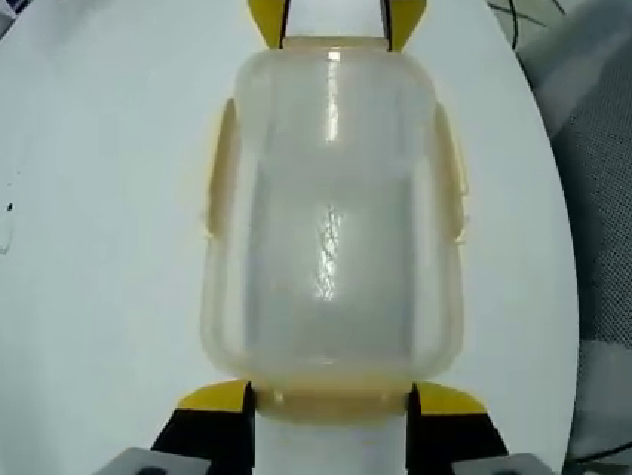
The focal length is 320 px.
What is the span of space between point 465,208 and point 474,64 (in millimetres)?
172

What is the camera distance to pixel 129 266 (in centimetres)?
21.7

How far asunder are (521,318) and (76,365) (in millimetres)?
368

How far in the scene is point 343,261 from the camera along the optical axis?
175 mm

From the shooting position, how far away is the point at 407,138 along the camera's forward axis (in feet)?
0.585

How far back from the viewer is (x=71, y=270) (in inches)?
8.58

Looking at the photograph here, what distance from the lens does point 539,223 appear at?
216 mm

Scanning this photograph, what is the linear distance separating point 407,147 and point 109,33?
446 millimetres

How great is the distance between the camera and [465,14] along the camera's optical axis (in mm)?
288

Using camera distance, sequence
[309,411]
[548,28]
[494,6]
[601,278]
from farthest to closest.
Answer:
[494,6]
[548,28]
[601,278]
[309,411]

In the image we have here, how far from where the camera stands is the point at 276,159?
0.595ft

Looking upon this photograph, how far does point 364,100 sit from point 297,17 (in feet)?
0.641

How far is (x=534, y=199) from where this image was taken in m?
0.222

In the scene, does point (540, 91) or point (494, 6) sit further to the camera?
point (494, 6)

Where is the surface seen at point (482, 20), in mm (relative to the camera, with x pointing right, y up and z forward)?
(207, 278, 286)

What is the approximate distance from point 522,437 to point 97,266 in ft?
1.229

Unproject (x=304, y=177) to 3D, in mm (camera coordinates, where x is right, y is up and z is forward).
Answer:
(-7, 35, 182)

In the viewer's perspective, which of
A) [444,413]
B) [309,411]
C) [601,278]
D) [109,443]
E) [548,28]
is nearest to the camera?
[444,413]

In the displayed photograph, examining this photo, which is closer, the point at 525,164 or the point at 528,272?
the point at 528,272

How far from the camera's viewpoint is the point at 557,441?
0.542ft

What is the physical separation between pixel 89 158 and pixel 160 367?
211mm

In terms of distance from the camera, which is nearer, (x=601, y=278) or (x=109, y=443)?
(x=109, y=443)

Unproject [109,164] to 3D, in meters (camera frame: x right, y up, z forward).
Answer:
(-0.195, 0.068, 0.243)
